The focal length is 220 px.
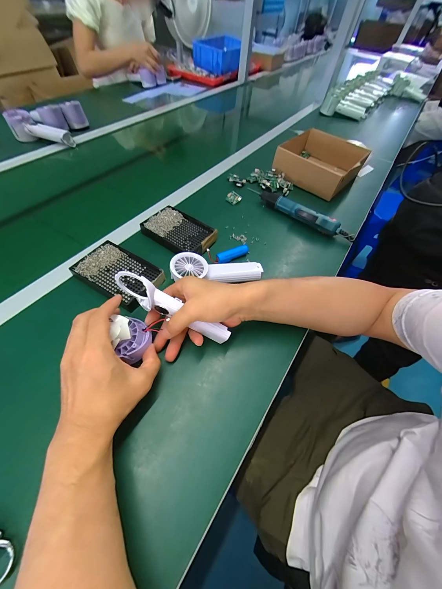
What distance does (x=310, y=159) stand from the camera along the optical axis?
2.381 ft

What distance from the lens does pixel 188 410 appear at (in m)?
0.288

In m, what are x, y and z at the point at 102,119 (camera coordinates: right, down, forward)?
(-0.541, -0.800, 1.004)

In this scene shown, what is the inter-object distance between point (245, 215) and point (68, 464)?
20.37 inches

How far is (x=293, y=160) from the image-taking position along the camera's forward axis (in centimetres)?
58.0

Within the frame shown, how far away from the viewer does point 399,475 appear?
26.3cm

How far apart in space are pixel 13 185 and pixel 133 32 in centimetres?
99.1

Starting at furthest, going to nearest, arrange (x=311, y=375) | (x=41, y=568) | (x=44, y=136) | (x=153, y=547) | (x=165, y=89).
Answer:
(x=165, y=89) > (x=44, y=136) > (x=311, y=375) > (x=153, y=547) > (x=41, y=568)

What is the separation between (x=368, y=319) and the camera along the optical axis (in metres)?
0.330

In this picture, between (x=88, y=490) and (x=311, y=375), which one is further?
(x=311, y=375)

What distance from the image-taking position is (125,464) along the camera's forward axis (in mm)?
251

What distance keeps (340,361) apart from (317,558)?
396mm

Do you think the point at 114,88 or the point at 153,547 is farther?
the point at 114,88

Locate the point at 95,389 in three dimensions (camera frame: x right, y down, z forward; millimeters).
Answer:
(-127, 97, 223)

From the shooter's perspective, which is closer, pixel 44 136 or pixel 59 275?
pixel 59 275

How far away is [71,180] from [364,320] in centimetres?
94.1

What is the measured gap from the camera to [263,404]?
0.300 metres

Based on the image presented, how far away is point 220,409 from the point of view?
29.3cm

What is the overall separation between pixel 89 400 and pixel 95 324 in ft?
0.256

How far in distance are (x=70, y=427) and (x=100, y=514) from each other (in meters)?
0.077

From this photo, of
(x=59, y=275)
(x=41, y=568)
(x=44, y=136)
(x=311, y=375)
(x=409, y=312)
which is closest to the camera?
(x=41, y=568)

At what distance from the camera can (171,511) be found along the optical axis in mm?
231

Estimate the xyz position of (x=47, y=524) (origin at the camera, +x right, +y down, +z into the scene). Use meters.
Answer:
(-0.139, 0.185, 0.176)
